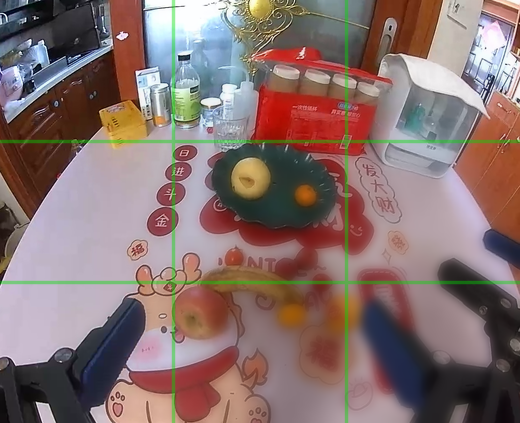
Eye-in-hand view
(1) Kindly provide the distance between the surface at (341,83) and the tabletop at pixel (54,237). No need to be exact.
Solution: approx. 65 centimetres
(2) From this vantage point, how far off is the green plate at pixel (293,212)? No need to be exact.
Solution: approx. 45 centimetres
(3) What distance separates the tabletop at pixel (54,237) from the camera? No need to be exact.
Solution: approx. 36 centimetres
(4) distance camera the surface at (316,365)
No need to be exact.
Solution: approx. 28 centimetres
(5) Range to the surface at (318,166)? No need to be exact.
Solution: approx. 53 centimetres
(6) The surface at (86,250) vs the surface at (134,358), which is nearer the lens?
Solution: the surface at (134,358)
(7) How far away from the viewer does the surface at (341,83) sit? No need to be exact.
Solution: approx. 49 centimetres
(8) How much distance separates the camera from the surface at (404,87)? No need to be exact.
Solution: approx. 47 centimetres
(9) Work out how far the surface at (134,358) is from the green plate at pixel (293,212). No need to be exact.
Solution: approx. 34 centimetres
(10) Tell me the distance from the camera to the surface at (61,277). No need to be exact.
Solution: approx. 31 centimetres
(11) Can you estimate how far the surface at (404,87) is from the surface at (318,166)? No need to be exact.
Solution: approx. 28 centimetres
